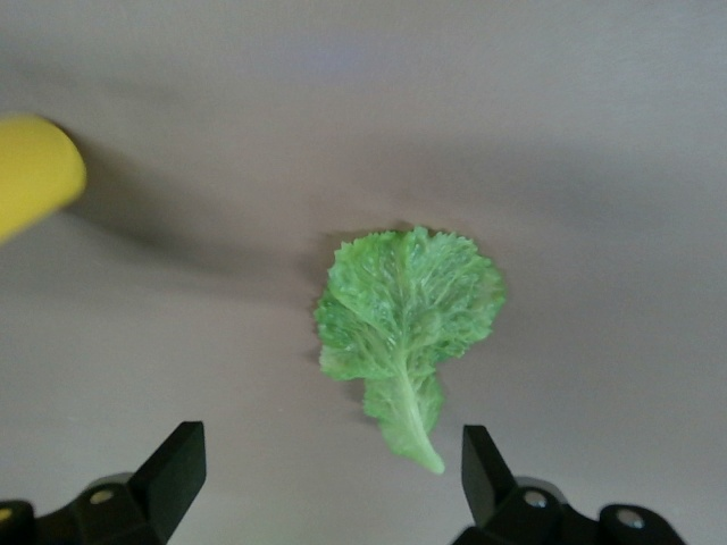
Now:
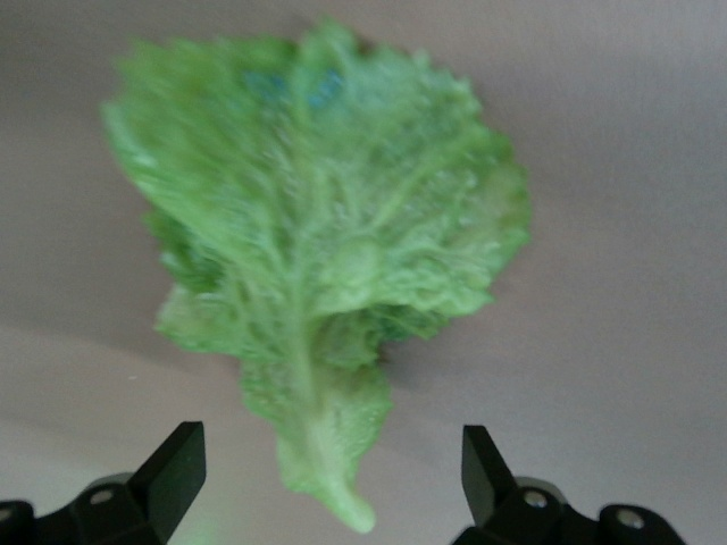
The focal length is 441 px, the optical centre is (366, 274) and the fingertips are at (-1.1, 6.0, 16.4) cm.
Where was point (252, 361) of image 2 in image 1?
[375, 380]
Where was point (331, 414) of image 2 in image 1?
[416, 405]
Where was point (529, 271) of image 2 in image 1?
[508, 316]
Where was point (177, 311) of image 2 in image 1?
[328, 360]
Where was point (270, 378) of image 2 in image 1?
[383, 389]
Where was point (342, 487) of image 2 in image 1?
[428, 445]
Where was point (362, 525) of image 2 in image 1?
[439, 468]
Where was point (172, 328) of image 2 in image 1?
[328, 369]
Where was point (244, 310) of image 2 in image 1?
[369, 353]
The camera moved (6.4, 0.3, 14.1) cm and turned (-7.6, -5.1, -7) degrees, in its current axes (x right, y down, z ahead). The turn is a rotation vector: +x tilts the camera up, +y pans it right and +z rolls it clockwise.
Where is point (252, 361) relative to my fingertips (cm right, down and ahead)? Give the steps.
Same point in image 1: (375, 380)
Lens distortion: small
Corrected for the turn = (375, 380) rotated by (7.6, 5.1, 7) degrees = (404, 323)
Disparity in x = 404 - 252 = 152 px
Pixels from centre = 404 - 366 = 38 px
Depth = (focal length * move right - pixels from centre * move ahead) / disparity = (441 * 6.4 - 38 * 14.1) / 152 = (2822.4 - 535.8) / 152 = 2286.6 / 152 = 15.0 cm
Right of the camera = (x - centre x) * depth / focal length = (252 - 366) * 15.0 / 441 = -3.9 cm
Down from the camera = (y - centre y) * depth / focal length = (361 - 274) * 15.0 / 441 = 3.0 cm
Offset = (right, down, depth) - fingertips = (-3.9, 3.0, 15.0) - (-1.1, 6.0, 16.4) = (-2.8, -3.0, -1.4) cm
If I closed now, would that point be between the fingertips? no
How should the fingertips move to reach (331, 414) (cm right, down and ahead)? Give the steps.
Same point in image 1: (416, 405)
Lens distortion: small
Corrected for the turn = (416, 405) rotated by (7.6, 5.1, 7) degrees = (441, 352)
Disparity in x = 441 - 331 = 110 px
Pixels from centre = 441 - 366 = 75 px
Depth = (focal length * move right - pixels from centre * move ahead) / disparity = (441 * 6.4 - 75 * 14.1) / 110 = (2822.4 - 1057.5) / 110 = 1764.9 / 110 = 16.0 cm
Right of the camera = (x - centre x) * depth / focal length = (331 - 366) * 16.0 / 441 = -1.3 cm
Down from the camera = (y - centre y) * depth / focal length = (414 - 274) * 16.0 / 441 = 5.1 cm
Offset = (right, down, depth) - fingertips = (-1.3, 5.1, 16.0) - (-1.1, 6.0, 16.4) = (-0.2, -0.9, -0.4) cm
If I closed now, would that point be between the fingertips? yes
